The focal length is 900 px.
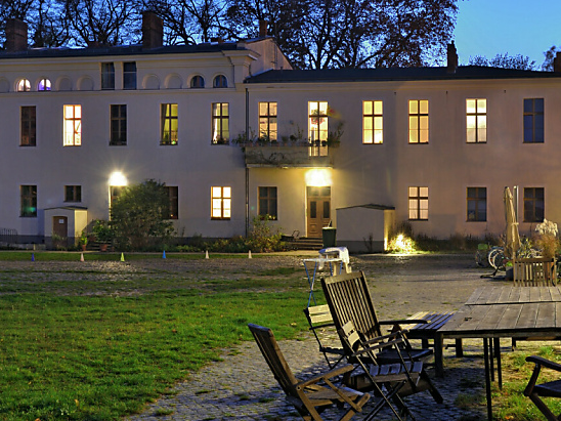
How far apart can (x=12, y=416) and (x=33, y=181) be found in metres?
32.0

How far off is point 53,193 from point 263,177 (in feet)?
29.6

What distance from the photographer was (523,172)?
34.9 metres

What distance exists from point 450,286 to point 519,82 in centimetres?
1819

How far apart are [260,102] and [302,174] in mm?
3353

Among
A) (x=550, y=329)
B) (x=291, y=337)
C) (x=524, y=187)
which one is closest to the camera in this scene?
(x=550, y=329)

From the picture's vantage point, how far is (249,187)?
35.8 m

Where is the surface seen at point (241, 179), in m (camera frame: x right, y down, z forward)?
(-1.57, -1.22, 35.96)

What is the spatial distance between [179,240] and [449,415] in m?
29.3

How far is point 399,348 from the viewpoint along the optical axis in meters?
7.98

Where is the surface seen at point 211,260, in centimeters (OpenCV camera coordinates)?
(-212, 154, 2776)

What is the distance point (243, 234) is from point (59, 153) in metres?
8.68

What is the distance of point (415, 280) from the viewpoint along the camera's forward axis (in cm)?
2061

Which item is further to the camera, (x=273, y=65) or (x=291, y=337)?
(x=273, y=65)

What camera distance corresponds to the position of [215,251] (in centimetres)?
3317

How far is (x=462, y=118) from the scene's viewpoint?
35.2m

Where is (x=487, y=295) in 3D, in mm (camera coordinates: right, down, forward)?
(2084, 859, 9440)

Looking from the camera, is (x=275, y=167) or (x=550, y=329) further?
(x=275, y=167)

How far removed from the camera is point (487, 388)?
6641 mm

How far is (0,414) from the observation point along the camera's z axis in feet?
22.7

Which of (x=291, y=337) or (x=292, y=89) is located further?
(x=292, y=89)

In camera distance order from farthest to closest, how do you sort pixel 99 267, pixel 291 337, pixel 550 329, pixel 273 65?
pixel 273 65 → pixel 99 267 → pixel 291 337 → pixel 550 329

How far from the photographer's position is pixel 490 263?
2260 centimetres
